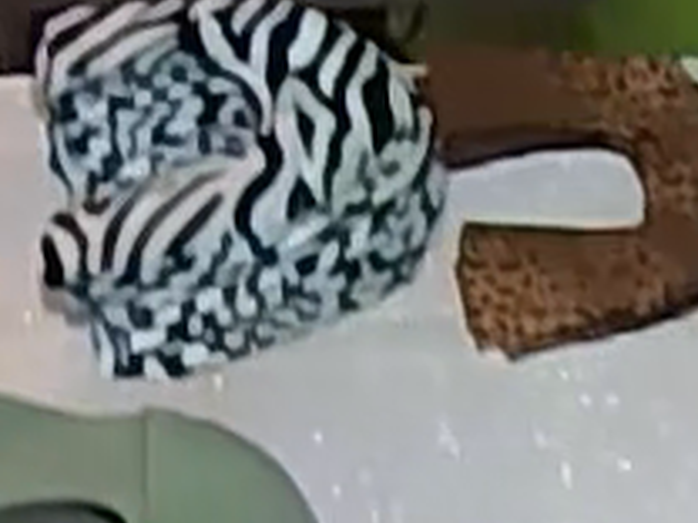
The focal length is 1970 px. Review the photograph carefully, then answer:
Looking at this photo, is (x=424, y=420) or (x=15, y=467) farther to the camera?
(x=424, y=420)

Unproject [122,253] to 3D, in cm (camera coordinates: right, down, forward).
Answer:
(-9.6, -0.4, 83.2)

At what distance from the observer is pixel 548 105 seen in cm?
95.1

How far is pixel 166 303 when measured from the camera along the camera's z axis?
0.829m

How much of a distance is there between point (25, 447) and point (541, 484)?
226 millimetres

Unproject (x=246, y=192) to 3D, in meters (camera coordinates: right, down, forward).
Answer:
(-0.044, -0.029, 0.840)

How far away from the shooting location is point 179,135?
0.886 m

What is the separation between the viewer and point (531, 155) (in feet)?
3.082

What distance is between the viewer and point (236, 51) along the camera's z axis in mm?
877

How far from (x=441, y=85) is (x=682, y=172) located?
123mm

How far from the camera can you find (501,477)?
849mm

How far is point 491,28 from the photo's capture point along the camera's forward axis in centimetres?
106.2

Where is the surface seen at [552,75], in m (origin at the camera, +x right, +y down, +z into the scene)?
(0.098, -0.091, 0.962)

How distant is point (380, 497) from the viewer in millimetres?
838

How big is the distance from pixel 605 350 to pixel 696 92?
0.463 feet

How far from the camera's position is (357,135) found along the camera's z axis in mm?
847

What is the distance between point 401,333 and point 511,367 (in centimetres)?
5.1

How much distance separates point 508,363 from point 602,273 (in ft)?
0.208

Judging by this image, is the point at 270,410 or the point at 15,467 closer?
the point at 15,467

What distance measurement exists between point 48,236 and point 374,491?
0.175 metres
